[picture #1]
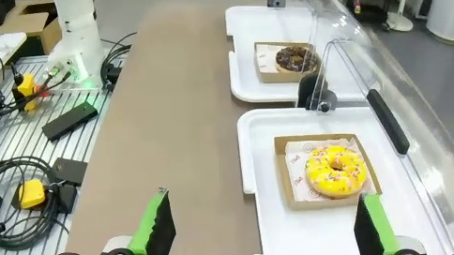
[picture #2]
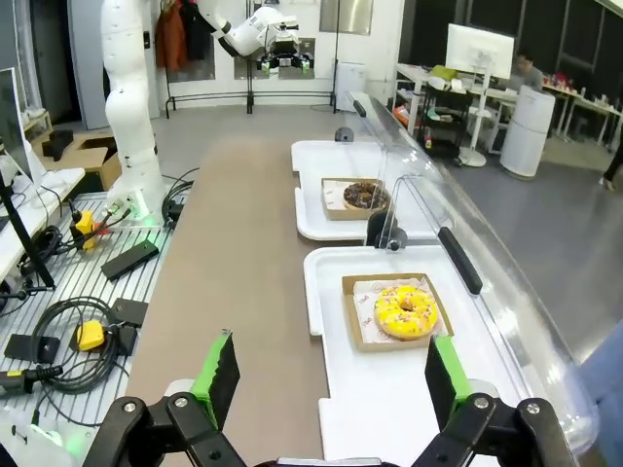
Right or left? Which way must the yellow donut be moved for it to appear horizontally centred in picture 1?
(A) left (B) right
(A)

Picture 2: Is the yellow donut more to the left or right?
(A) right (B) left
(A)

